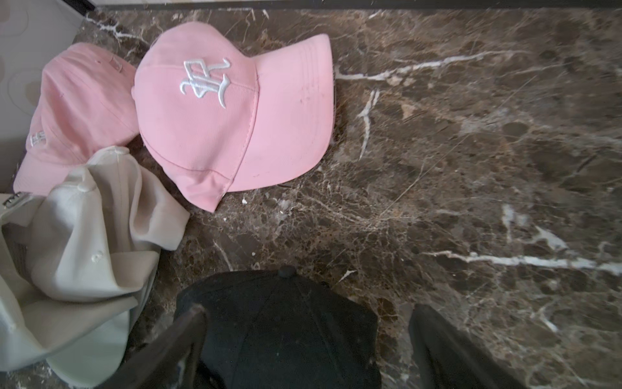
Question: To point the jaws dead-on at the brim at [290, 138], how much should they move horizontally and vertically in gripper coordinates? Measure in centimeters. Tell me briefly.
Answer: Move 2.1cm to the left and 3.7cm up.

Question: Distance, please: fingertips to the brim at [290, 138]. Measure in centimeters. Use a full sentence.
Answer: The brim at [290, 138] is located 15.8cm from the end effector's fingertips.

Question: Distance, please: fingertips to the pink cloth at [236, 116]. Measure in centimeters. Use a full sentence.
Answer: The pink cloth at [236, 116] is located 18.1cm from the end effector's fingertips.

